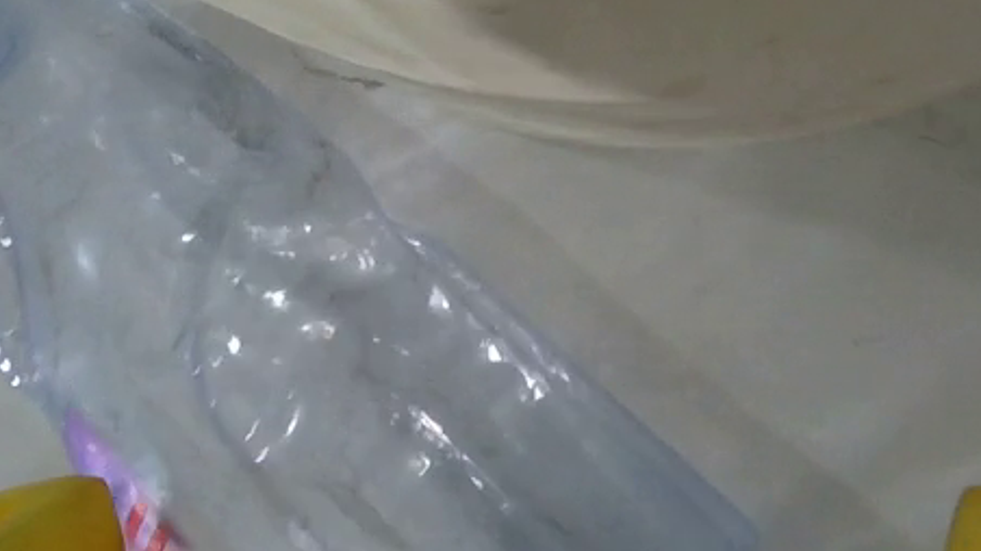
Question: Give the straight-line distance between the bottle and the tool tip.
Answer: Around 2.2 inches.

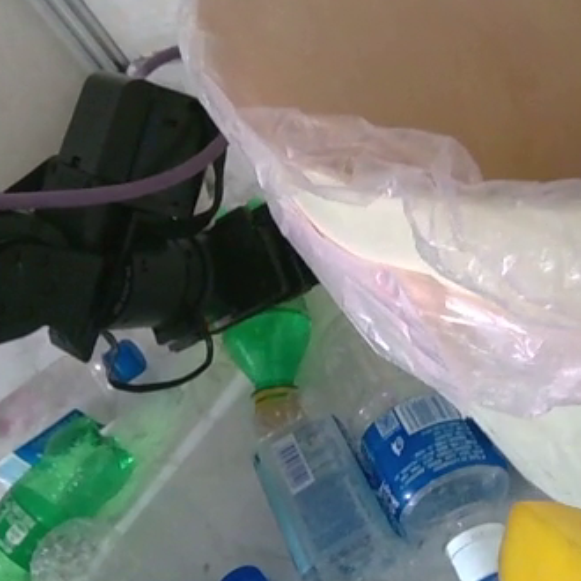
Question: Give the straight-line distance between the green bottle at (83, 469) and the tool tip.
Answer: Around 16.1 inches.

